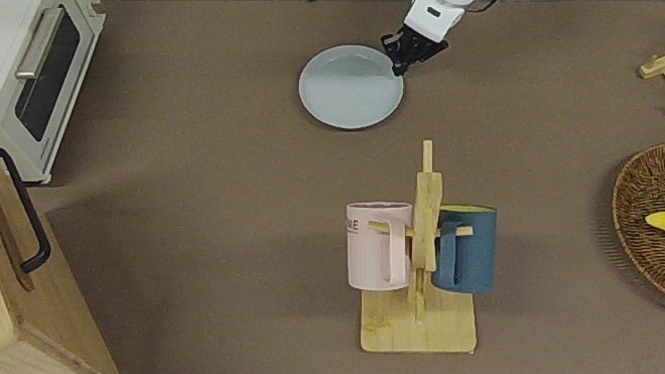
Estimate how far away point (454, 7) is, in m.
0.938
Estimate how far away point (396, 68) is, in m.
1.105
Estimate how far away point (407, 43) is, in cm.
104.0
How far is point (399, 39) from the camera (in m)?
1.028
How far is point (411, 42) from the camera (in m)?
1.040
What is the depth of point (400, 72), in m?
1.111
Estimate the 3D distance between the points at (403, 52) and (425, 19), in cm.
15.2
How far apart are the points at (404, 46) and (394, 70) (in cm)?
7.4
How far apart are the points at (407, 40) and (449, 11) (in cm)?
11.6
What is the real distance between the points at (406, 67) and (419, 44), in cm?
6.6
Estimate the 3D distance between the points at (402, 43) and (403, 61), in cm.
5.6
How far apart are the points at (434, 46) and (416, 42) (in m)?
0.061
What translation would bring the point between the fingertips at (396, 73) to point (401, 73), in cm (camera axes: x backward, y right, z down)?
1.1, 0.9, 0.1
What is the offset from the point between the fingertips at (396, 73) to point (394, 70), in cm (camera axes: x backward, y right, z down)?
2.4, -0.4, -0.4
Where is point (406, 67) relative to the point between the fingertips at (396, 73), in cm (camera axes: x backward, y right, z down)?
2.7, 1.8, -0.9
